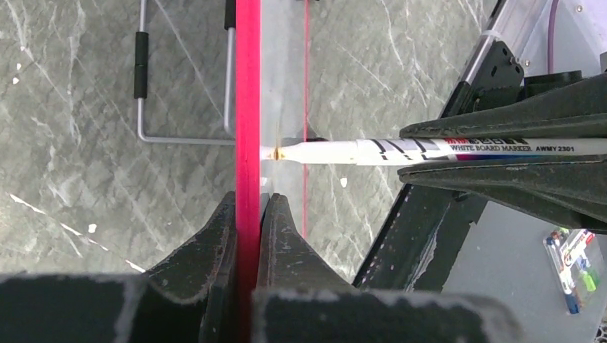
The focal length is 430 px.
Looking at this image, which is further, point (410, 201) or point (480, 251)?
point (480, 251)

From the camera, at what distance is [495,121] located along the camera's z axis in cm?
15.3

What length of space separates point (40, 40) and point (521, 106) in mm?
313

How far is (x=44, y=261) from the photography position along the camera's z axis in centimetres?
30.9

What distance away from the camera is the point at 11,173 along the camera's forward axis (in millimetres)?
293

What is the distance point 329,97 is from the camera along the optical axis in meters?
0.439

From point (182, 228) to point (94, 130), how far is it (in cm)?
10.8

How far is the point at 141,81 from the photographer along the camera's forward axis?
334 millimetres

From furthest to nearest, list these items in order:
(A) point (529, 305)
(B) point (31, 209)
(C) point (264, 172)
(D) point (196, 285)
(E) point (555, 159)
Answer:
(A) point (529, 305)
(B) point (31, 209)
(E) point (555, 159)
(C) point (264, 172)
(D) point (196, 285)

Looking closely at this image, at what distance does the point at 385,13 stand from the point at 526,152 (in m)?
0.359

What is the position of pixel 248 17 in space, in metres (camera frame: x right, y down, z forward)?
(-0.014, -0.038, 0.104)

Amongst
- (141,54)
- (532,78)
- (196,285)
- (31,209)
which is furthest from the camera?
(532,78)

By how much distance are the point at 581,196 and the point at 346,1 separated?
35.9cm

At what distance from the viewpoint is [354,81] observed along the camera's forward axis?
455 millimetres

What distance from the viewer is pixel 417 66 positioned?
1.654ft

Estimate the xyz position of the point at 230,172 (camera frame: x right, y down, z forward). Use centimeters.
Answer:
(-6.6, 0.1, 38.6)

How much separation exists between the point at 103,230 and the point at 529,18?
0.613 m

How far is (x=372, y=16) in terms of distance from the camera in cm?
46.4

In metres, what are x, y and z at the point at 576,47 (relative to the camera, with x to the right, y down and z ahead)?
(0.420, -0.192, 0.681)

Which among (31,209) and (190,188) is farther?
(190,188)

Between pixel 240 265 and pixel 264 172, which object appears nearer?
pixel 240 265

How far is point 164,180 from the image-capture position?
35.4 centimetres

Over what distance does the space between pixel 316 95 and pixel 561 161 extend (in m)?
0.294
